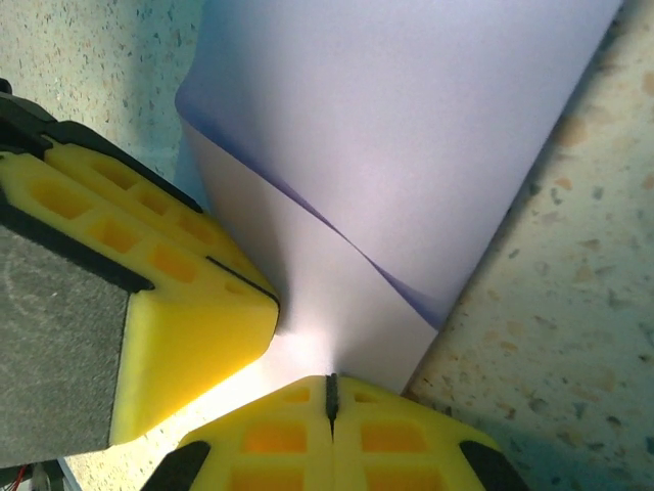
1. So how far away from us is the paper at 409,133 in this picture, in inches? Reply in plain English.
The estimated depth of the paper at 409,133 from the camera is 2.8 inches.
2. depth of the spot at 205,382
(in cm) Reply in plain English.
Relative to the camera, the spot at 205,382 sits at a depth of 8.6 centimeters.
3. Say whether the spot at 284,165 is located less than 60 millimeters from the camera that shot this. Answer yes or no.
no
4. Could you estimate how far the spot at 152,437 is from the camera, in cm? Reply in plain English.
From the viewpoint of this photo, the spot at 152,437 is 18.3 centimeters away.
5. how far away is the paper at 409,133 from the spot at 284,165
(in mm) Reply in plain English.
A string stretched from the spot at 284,165 to the paper at 409,133 would measure 33 millimeters.
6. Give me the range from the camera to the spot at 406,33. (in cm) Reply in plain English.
The spot at 406,33 is at a depth of 6.8 centimeters.
